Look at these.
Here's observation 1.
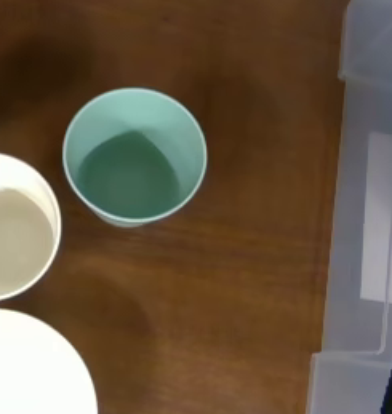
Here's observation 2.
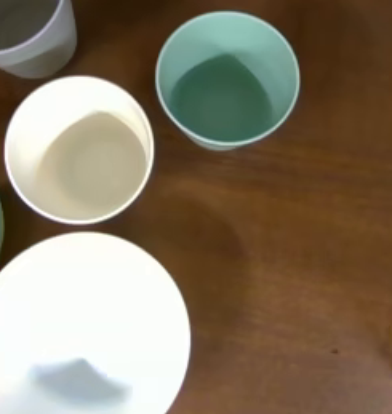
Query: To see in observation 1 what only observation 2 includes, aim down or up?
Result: Down
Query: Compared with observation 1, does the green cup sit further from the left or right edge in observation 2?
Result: Left
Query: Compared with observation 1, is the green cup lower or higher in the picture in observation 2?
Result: Higher
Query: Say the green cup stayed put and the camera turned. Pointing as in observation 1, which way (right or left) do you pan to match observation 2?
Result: Left
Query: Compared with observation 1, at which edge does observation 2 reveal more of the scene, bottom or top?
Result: Bottom
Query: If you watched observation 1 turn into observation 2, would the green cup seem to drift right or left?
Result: Right
